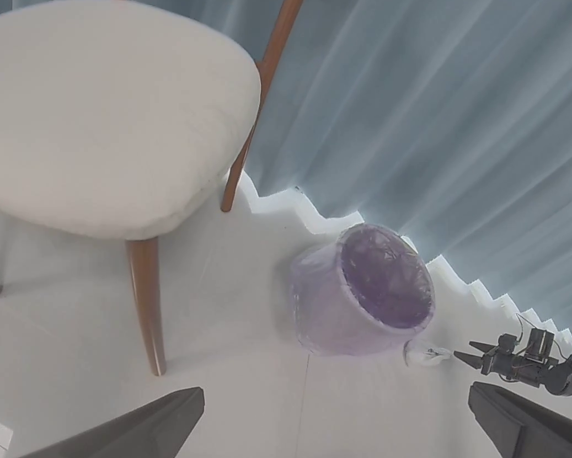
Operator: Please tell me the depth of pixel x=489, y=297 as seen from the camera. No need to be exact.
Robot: 98 centimeters or so.
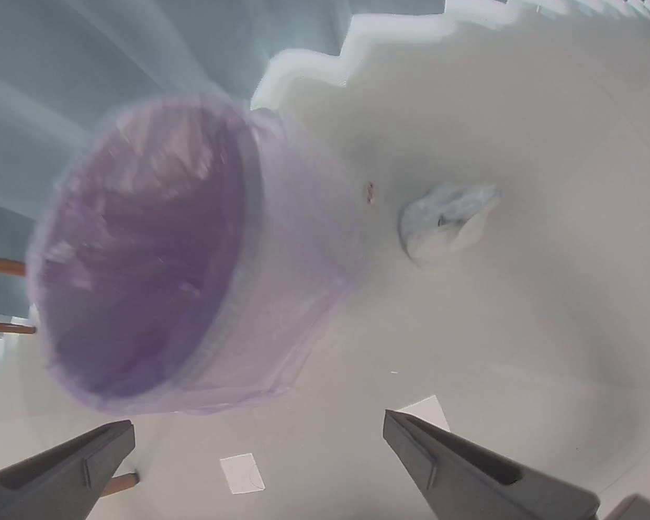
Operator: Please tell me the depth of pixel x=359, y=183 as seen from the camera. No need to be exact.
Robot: 38 centimeters or so.
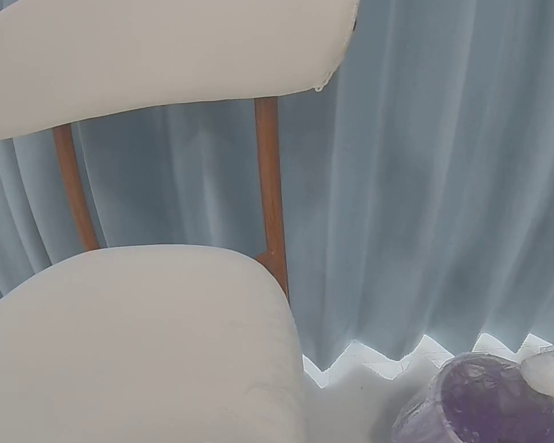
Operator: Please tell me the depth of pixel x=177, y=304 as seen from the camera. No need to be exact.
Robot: 27 centimeters or so.
